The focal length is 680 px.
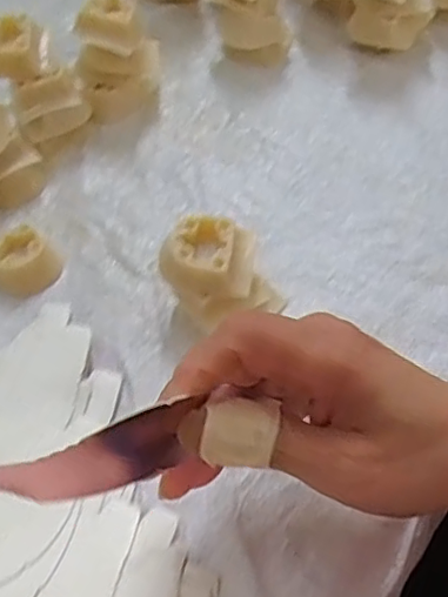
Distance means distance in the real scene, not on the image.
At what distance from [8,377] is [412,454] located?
20.0 cm

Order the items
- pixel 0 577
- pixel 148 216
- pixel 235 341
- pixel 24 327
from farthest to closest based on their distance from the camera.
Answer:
pixel 148 216, pixel 24 327, pixel 0 577, pixel 235 341

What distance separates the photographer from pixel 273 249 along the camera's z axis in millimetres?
379

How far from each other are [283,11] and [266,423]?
0.372 meters

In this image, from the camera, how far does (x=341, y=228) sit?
1.268 feet

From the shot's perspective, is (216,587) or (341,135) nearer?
(216,587)

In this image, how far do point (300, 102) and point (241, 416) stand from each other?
276mm

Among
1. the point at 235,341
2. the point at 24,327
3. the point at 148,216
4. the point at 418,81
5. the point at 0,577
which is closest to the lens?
the point at 235,341

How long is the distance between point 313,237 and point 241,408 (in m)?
0.180

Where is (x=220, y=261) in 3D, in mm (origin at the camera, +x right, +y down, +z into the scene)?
(-2, -17, 316)

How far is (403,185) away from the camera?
0.403 m

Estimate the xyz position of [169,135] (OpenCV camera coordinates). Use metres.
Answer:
(-0.034, -0.101, 0.431)

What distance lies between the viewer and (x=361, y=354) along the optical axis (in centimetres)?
21.5

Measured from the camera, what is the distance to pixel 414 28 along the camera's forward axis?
0.452 metres

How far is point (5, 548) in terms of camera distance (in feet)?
0.907

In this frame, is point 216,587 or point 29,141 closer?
point 216,587

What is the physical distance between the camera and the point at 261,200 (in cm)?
40.0

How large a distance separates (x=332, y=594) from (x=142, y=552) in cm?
8.0

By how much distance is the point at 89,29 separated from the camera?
0.412m

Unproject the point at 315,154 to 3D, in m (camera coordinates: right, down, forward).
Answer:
(0.055, -0.086, 0.415)

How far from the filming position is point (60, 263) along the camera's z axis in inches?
14.74

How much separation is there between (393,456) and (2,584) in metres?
0.167

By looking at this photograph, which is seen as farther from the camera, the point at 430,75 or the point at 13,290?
the point at 430,75
